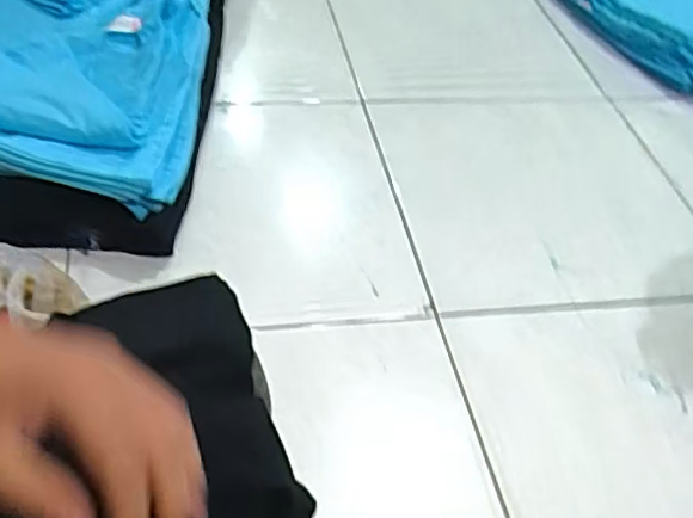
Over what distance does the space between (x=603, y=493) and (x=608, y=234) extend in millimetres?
338

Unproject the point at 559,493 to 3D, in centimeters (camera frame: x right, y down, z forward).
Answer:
(19.4, 21.4, 67.3)

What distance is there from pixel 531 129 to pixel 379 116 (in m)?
0.21

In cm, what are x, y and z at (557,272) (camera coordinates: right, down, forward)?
(24.6, 1.6, 86.1)

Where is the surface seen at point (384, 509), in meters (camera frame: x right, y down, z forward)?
(0.033, 0.222, 0.647)

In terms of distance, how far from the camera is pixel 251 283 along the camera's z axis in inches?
31.50

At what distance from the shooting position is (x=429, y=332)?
2.562 ft

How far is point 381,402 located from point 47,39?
61.0cm

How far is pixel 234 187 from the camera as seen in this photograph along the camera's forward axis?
0.91m

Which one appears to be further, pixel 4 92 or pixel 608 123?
pixel 608 123

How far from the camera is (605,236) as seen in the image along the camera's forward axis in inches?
35.17

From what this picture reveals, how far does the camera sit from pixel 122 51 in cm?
87.3

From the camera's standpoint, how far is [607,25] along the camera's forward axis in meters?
1.20

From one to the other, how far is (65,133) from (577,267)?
60.4 cm

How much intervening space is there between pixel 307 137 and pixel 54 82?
33.0cm

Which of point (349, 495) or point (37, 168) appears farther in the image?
point (37, 168)

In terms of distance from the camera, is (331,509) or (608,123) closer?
(331,509)

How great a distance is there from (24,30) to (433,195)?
0.57 metres

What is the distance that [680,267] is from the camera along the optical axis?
900 millimetres

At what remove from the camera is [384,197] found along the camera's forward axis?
90.5 centimetres

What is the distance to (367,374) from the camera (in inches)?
29.10

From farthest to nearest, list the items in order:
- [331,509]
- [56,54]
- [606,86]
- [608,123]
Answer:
[606,86] → [608,123] → [56,54] → [331,509]

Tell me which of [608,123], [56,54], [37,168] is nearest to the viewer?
[37,168]
